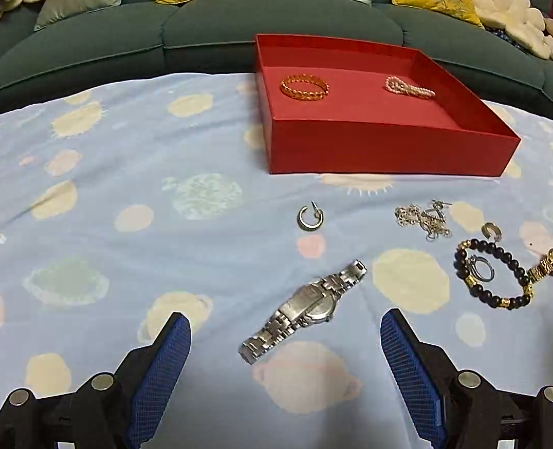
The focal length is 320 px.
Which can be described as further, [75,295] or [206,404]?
[75,295]

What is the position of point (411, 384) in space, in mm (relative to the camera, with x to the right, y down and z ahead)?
(41, 49, 82)

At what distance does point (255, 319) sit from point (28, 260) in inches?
6.85

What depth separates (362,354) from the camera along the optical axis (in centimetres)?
15.4

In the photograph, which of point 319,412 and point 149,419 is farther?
point 319,412

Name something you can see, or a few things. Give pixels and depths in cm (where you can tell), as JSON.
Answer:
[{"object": "silver watch", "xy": [303, 308], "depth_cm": 17.0}, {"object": "gold bangle", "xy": [304, 88]}, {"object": "black bead bracelet", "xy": [491, 276]}, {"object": "red tray", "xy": [388, 153], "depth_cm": 23.7}, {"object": "pearl bracelet", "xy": [405, 89]}, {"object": "silver chain", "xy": [424, 218]}]

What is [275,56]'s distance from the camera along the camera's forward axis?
0.387 metres

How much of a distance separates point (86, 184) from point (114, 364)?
0.524 ft

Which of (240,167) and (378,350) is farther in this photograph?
(240,167)

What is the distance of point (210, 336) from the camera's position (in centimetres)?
15.8

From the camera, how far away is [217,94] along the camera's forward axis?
340 mm

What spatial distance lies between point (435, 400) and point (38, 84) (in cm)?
115.1

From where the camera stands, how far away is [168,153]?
26.1 centimetres

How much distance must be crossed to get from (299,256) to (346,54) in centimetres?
33.5

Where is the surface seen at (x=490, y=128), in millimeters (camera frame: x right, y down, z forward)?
(227, -106, 275)

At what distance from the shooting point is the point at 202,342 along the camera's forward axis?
0.155m

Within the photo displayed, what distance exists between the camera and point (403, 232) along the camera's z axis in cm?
21.3

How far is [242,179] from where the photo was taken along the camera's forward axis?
0.242 meters
